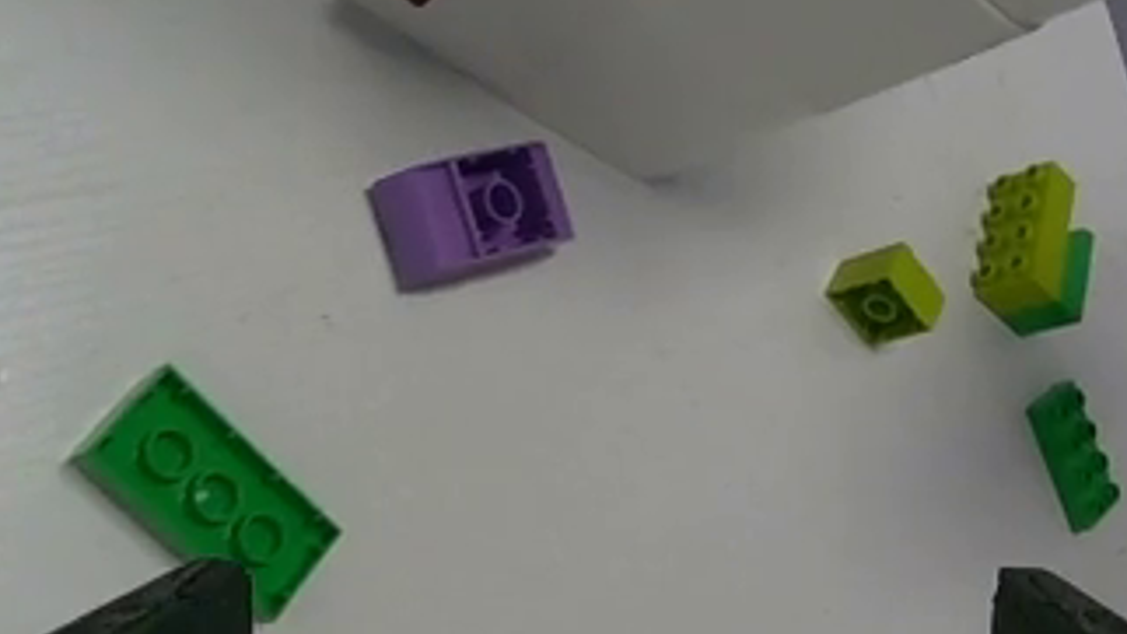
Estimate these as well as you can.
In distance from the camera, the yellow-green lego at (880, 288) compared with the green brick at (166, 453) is farther.
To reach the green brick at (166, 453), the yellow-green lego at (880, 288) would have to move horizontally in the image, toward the left.
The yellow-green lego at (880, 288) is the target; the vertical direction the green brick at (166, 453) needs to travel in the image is up.
